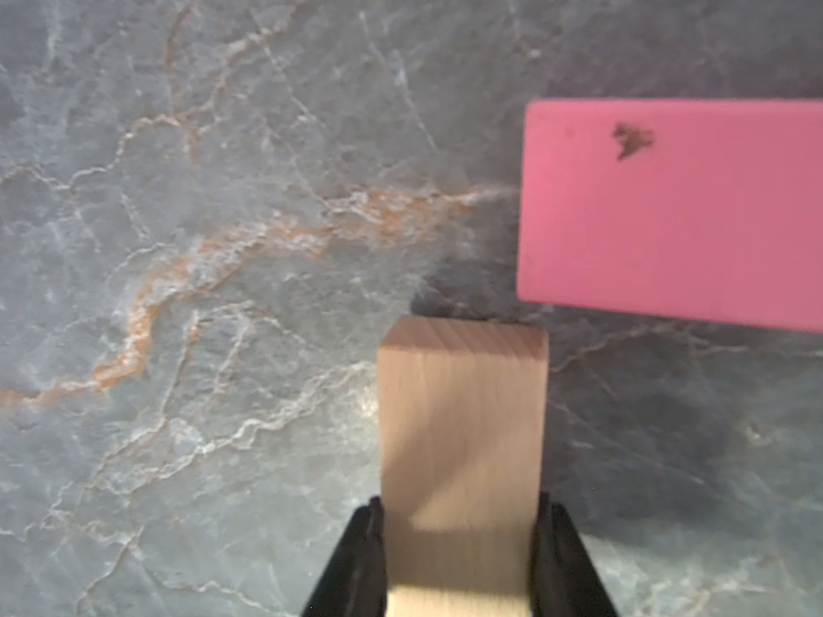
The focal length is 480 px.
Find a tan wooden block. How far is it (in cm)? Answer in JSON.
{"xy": [460, 373], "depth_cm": 8.1}
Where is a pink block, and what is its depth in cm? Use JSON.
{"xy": [804, 215], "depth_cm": 6.3}
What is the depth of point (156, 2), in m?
0.10
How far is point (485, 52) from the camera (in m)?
0.08
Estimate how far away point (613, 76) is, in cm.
7.8
